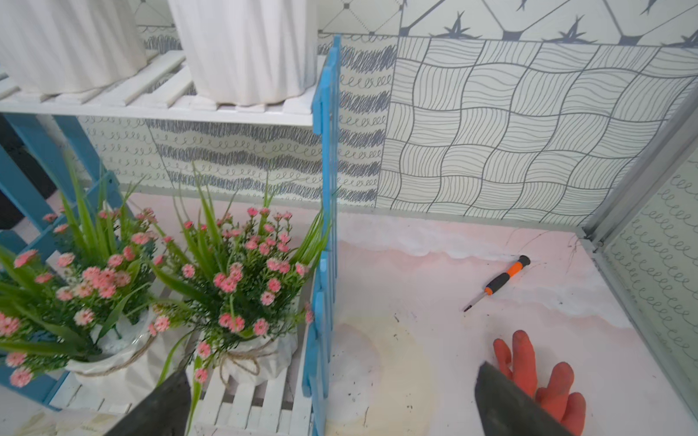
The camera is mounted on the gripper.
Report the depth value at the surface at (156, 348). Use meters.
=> It's roughly 0.274 meters from the lens.
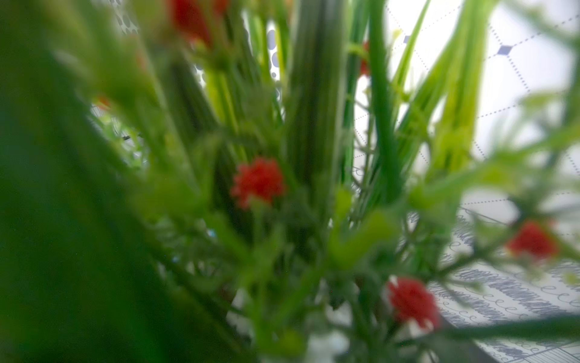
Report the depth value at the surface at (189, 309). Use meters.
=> It's roughly 0.084 meters from the lens.
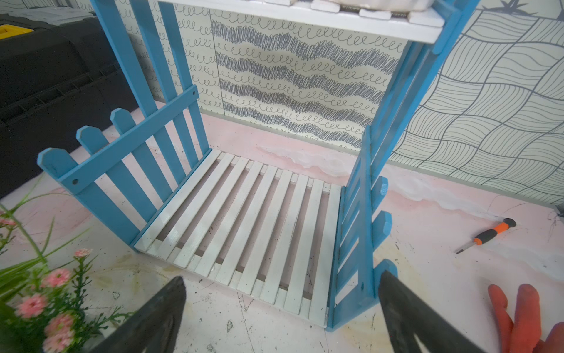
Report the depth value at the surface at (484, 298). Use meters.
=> It's roughly 0.278 meters from the lens.
